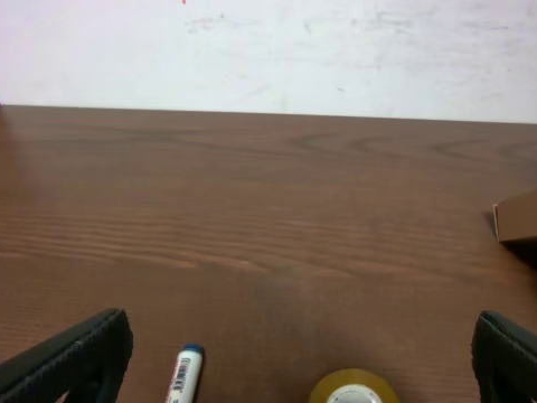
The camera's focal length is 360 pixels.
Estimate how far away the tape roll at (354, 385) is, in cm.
21.7
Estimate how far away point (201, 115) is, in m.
0.59
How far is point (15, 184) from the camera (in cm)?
42.6
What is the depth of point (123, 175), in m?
0.44
